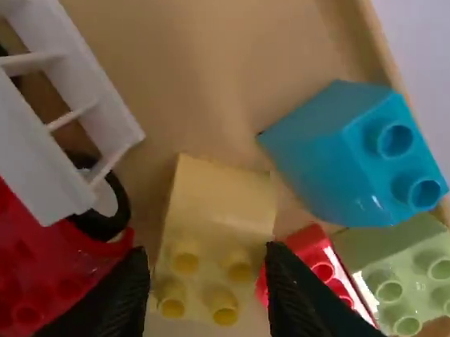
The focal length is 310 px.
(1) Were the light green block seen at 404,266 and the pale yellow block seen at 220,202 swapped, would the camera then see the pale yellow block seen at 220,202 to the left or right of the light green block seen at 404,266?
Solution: right
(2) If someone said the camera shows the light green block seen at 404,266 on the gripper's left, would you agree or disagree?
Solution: disagree
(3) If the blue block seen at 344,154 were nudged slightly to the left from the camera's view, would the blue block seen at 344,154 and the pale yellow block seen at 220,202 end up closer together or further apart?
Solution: closer together
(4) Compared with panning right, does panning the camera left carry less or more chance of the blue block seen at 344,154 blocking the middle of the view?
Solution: less
